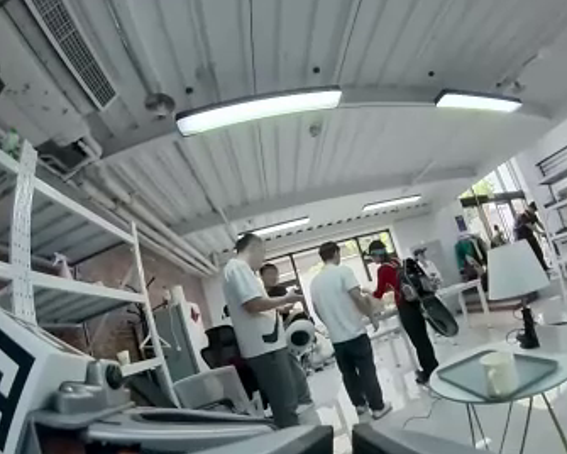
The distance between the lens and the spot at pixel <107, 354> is 1886 millimetres.
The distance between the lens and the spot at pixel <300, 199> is 4041 millimetres.
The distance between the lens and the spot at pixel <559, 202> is 2288 millimetres.
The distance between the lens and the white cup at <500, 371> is 365 millimetres.
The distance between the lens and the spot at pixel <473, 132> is 3178 millimetres.
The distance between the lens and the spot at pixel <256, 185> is 3636 millimetres.
